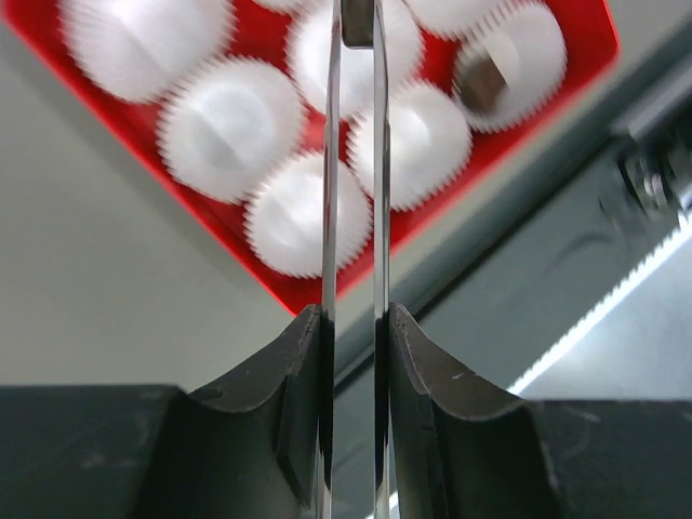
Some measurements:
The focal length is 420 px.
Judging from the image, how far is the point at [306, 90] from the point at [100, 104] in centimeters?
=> Approximately 10.3 centimetres.
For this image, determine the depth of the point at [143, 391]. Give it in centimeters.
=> Approximately 3.5 centimetres.
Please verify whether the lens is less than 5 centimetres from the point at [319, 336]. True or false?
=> False.
